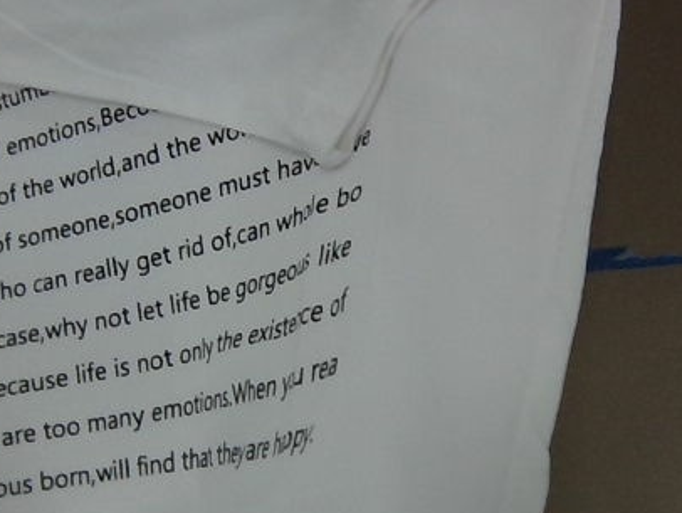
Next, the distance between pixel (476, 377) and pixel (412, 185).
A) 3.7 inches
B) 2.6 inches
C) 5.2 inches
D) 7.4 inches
B) 2.6 inches
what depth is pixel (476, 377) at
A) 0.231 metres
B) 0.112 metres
A) 0.231 metres
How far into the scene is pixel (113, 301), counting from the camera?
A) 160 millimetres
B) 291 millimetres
B) 291 millimetres
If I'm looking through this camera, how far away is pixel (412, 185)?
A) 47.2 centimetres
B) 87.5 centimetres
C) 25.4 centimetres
C) 25.4 centimetres
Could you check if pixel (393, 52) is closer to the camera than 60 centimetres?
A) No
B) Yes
B) Yes
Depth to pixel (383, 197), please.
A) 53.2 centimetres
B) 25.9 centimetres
B) 25.9 centimetres
